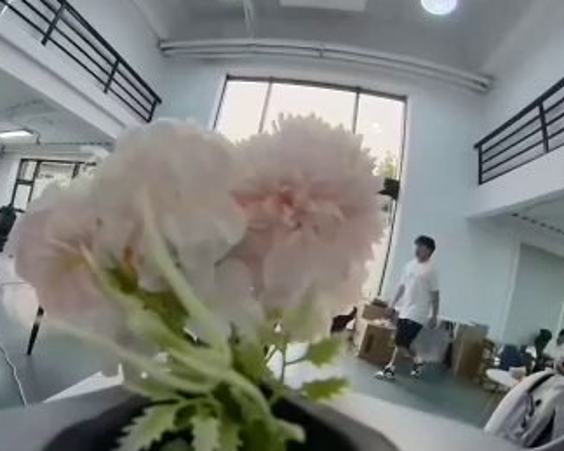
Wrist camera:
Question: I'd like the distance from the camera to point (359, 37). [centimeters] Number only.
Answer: 429.4

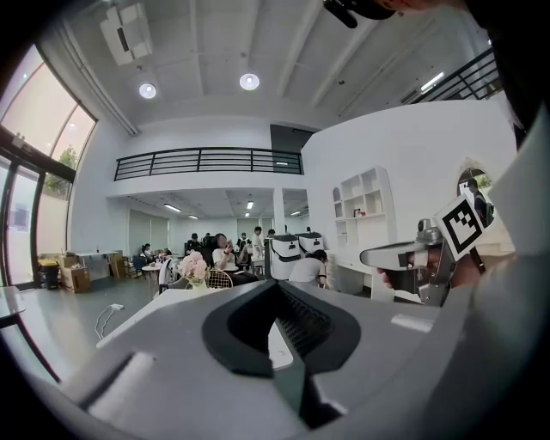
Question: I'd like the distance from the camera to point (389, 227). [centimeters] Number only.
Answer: 135.3

